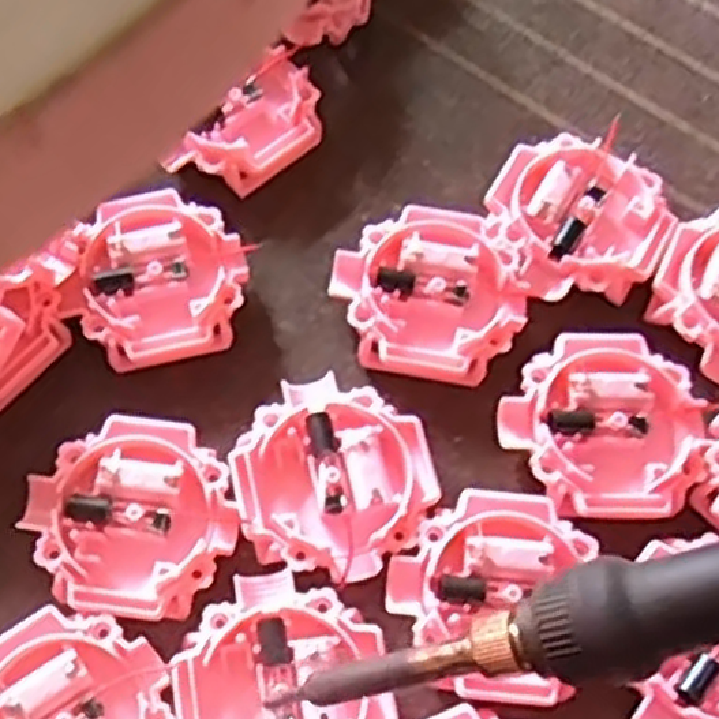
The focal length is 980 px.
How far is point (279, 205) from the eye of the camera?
0.307 m

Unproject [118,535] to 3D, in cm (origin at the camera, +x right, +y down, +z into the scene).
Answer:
(-6.3, 4.6, 24.9)

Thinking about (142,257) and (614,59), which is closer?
(142,257)

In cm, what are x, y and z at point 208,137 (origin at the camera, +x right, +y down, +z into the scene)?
(-4.7, -6.8, 30.1)

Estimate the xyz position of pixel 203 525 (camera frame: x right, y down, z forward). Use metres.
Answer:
(-0.041, 0.044, 0.252)

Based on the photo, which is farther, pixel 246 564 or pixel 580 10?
pixel 580 10

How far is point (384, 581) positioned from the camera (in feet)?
0.824

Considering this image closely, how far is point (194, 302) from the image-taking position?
0.277 metres

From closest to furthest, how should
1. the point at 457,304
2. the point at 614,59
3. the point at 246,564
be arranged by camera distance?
1. the point at 246,564
2. the point at 457,304
3. the point at 614,59

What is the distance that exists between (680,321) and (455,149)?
90 mm

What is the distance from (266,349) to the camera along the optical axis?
28.7 centimetres

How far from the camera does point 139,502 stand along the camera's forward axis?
25.1 cm

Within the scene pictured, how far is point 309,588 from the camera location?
0.244m

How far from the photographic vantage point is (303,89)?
312 mm

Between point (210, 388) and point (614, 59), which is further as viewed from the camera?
point (614, 59)

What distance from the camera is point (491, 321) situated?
0.286m

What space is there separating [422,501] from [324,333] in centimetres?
6.2

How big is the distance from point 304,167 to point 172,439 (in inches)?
4.17

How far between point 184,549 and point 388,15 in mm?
199

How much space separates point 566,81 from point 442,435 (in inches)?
5.40

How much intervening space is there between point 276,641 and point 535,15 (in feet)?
0.767

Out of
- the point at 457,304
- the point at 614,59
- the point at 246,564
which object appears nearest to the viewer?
the point at 246,564

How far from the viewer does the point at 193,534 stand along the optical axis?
25.1 centimetres
